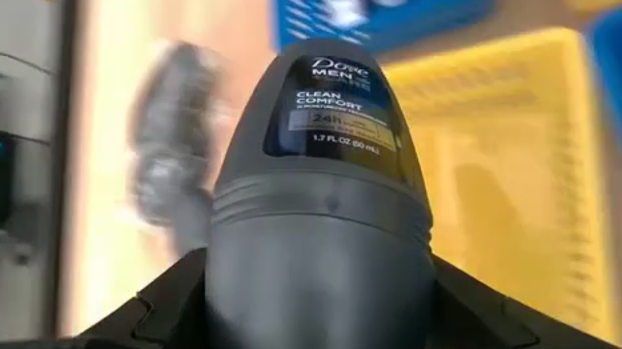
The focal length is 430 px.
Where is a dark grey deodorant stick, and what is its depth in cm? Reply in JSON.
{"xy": [320, 192], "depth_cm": 7.4}
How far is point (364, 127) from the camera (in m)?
0.086
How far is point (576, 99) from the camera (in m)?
0.149
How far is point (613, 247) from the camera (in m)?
0.183
